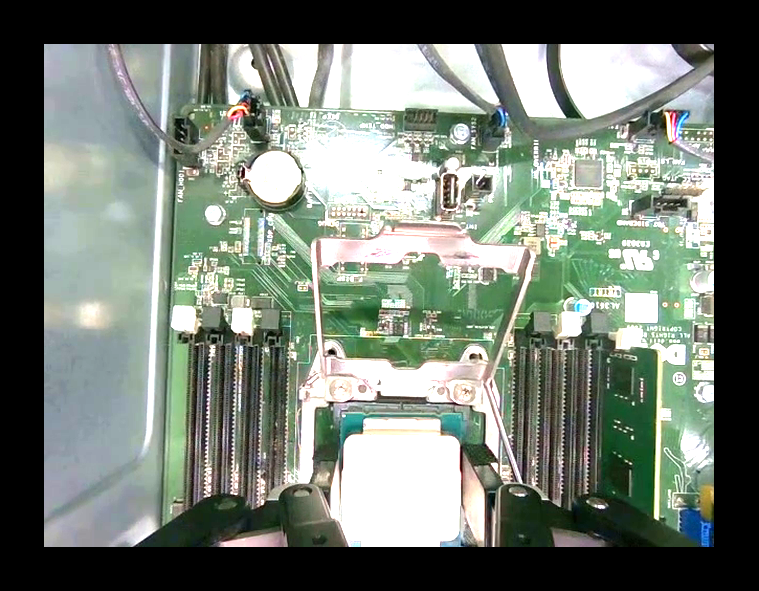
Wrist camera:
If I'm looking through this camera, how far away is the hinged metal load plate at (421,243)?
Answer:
From the viewpoint of this photo, the hinged metal load plate at (421,243) is 0.162 m away.
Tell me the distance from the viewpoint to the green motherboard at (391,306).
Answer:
The green motherboard at (391,306) sits 0.163 m from the camera.
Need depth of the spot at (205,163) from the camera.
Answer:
The distance from the camera to the spot at (205,163) is 0.163 m.
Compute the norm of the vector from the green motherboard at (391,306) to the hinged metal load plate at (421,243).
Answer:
The estimated distance from the hinged metal load plate at (421,243) to the green motherboard at (391,306) is 0.027 m.
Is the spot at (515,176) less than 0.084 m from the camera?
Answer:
No
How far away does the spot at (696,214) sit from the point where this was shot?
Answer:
Measured from the camera, the spot at (696,214) is 0.165 m away.
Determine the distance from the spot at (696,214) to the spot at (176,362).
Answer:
A straight line from the spot at (696,214) to the spot at (176,362) would be 0.215 m long.
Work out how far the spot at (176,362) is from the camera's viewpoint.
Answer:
As far as I can tell, the spot at (176,362) is 0.159 m from the camera.
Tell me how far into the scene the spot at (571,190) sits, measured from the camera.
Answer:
Measured from the camera, the spot at (571,190) is 0.166 m away.
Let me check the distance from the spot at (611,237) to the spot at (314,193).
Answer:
The distance of the spot at (611,237) from the spot at (314,193) is about 0.121 m.
